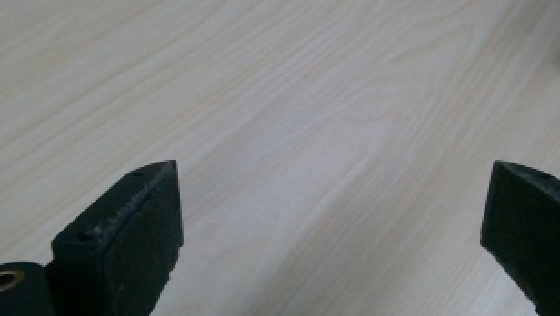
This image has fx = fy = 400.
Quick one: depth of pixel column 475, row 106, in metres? 0.226m
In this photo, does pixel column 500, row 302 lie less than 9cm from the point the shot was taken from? Nope
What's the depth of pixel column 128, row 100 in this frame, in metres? 0.226m
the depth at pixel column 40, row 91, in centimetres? 23.0cm
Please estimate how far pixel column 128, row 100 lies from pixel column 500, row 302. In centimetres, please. 21.6cm
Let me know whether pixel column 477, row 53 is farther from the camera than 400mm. Nope
